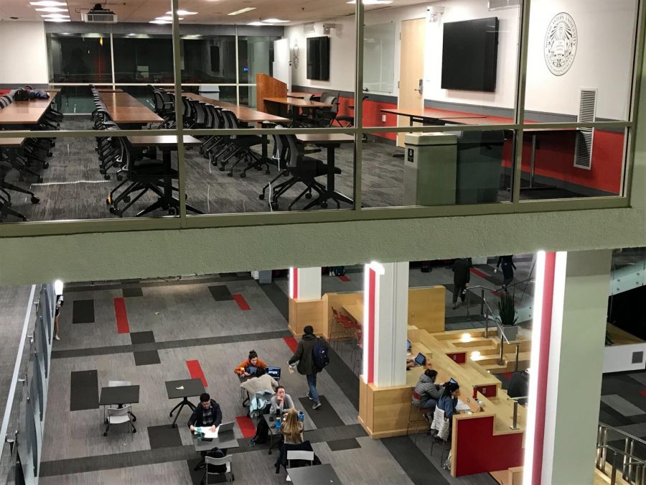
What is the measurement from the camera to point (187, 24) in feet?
18.8

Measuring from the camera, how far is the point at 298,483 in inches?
352

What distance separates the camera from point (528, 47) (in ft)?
20.3

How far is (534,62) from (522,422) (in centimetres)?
649

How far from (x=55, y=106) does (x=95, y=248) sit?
297 centimetres

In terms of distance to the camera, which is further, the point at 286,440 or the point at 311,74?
the point at 286,440

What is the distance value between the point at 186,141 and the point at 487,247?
2.70 m

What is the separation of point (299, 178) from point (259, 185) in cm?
34

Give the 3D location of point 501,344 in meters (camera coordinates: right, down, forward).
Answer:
(3.56, 2.03, 14.64)

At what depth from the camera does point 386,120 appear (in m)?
6.21

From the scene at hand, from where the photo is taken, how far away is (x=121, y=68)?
7.39 metres

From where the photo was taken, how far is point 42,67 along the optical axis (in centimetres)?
763

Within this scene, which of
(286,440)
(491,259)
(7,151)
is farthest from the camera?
(491,259)

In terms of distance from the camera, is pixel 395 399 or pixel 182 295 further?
pixel 182 295

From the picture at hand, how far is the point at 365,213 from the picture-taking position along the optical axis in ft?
19.9

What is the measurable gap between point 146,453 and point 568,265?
6.86m

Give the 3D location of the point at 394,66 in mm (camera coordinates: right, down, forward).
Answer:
(677, -1666, 6949)

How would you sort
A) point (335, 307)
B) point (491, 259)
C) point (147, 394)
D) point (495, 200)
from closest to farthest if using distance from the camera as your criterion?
point (495, 200), point (147, 394), point (335, 307), point (491, 259)

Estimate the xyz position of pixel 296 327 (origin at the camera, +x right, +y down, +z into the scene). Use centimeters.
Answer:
(-55, 176, 1527)

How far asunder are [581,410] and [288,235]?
3.63 m

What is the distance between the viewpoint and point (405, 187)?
247 inches

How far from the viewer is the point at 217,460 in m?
9.60

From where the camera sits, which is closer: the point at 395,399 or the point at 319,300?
the point at 395,399
